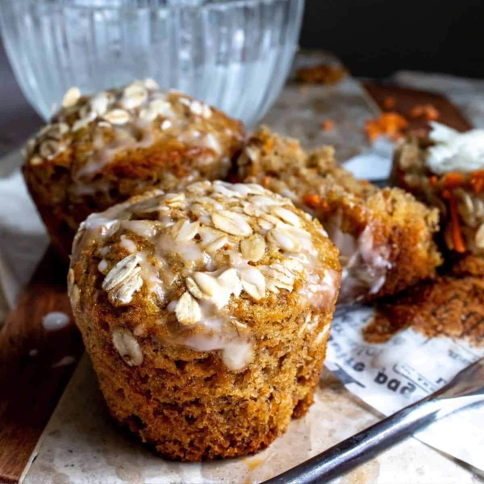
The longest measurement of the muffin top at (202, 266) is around 3 inches.
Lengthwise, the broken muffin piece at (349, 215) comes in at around 3 inches.
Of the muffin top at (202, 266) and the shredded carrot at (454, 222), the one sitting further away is the shredded carrot.
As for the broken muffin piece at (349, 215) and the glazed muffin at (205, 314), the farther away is the broken muffin piece.
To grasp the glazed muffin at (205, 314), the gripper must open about 3 inches.
